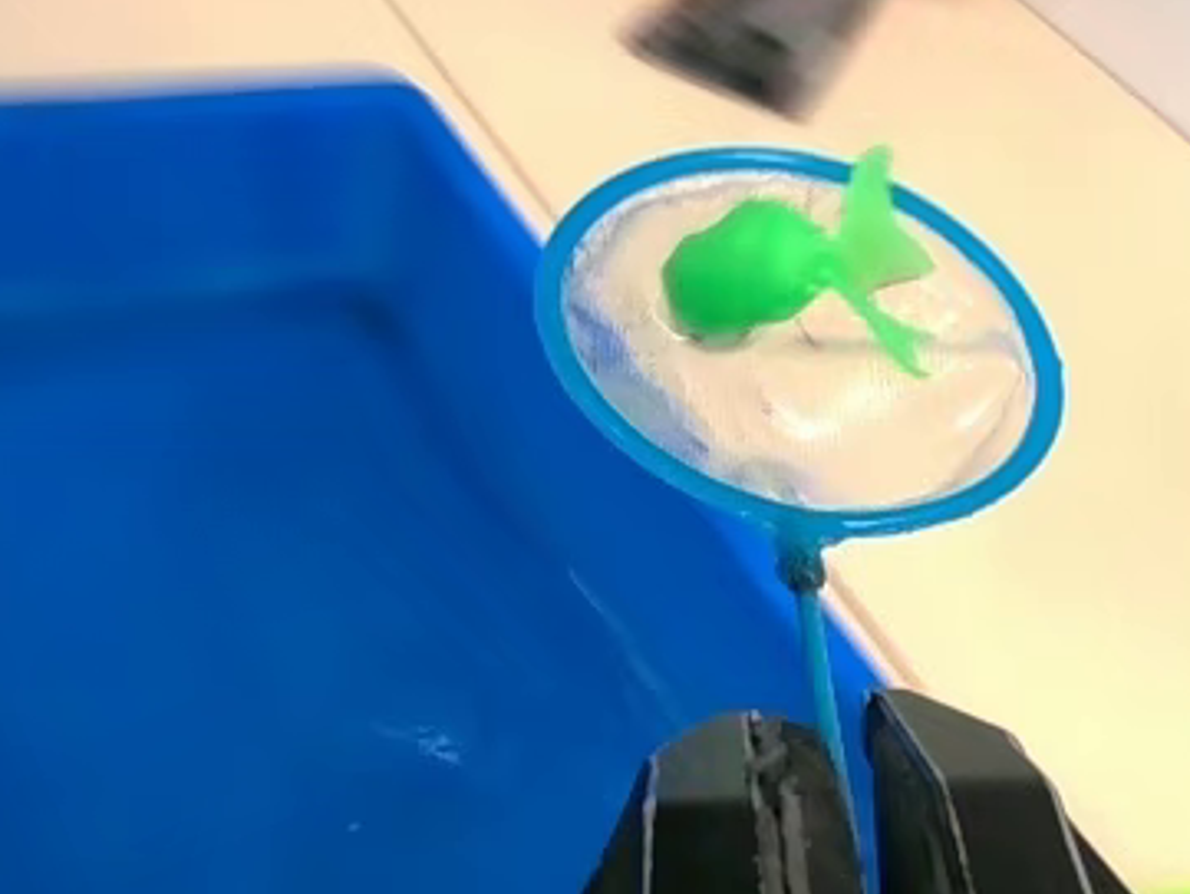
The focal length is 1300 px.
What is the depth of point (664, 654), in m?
0.310
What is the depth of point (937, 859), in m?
0.070
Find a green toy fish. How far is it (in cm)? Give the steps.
Pixel: (749, 272)
Edge pixels: (679, 241), (932, 265)
Apparent size = sqrt((932 - 679)**2 + (265 - 241)**2) = 254 px
Actual size ~ 3.6 cm
Depth = focal length * actual size / apparent size = 1300 * 3.6 / 254 = 18.4 cm
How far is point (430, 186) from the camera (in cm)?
33.7
